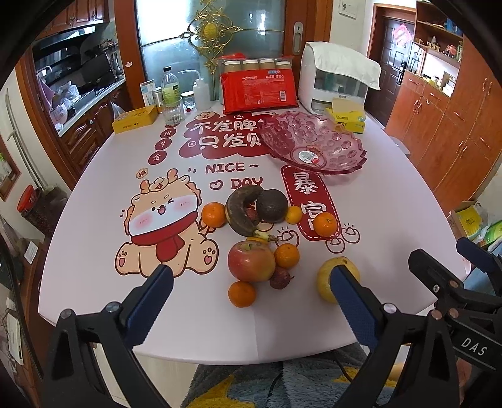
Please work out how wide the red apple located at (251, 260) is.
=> 6.5 cm
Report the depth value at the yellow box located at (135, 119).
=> 58.5 cm
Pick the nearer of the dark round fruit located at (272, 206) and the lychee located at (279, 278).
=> The lychee
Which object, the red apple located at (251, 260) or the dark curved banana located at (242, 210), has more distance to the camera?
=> The dark curved banana
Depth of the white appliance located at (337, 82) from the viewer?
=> 52.9 cm
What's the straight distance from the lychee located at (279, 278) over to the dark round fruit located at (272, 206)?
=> 11.9 cm
